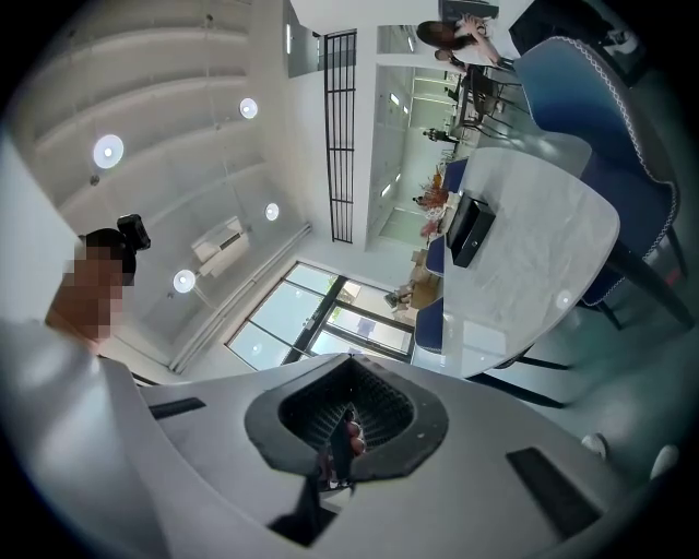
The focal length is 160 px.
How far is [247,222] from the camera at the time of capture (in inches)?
167.69

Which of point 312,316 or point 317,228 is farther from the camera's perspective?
point 317,228

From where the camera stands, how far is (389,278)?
15.308ft

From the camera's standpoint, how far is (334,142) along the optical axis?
3.590 metres

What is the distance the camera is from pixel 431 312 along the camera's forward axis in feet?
2.644

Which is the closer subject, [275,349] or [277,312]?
[275,349]

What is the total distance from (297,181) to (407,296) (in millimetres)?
4617

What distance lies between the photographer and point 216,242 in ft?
11.071

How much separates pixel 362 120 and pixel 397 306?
14.579 ft

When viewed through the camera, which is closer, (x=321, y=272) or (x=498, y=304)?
(x=498, y=304)

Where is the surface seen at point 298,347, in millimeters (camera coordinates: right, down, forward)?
(-1252, 1737, 3654)

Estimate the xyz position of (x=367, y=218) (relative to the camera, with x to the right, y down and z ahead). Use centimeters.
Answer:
(49.3, -172.1, 495.4)

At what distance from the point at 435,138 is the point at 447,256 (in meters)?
5.289

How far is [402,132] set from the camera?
13.969 feet

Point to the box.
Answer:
(472, 228)

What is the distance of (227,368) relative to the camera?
3107 millimetres

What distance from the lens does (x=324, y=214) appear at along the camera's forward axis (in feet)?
17.421

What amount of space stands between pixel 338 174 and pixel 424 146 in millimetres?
3081
